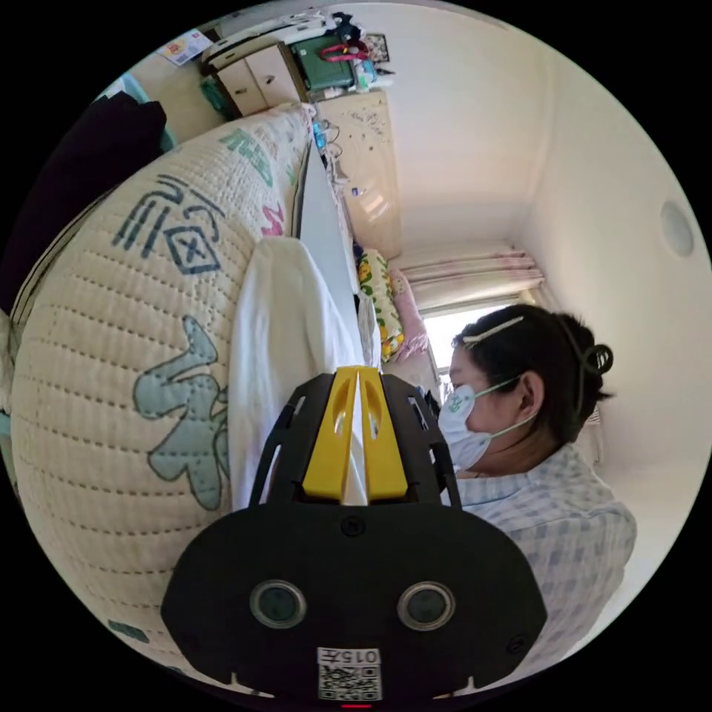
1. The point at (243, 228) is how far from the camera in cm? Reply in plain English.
Looking through the camera, the point at (243, 228) is about 12.1 cm away.
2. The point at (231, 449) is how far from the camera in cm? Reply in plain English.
Looking through the camera, the point at (231, 449) is about 7.3 cm away.
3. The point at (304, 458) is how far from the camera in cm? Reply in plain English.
Looking through the camera, the point at (304, 458) is about 6.8 cm away.
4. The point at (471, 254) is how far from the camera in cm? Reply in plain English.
Looking through the camera, the point at (471, 254) is about 223.2 cm away.
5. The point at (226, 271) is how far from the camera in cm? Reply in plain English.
Looking through the camera, the point at (226, 271) is about 10.0 cm away.
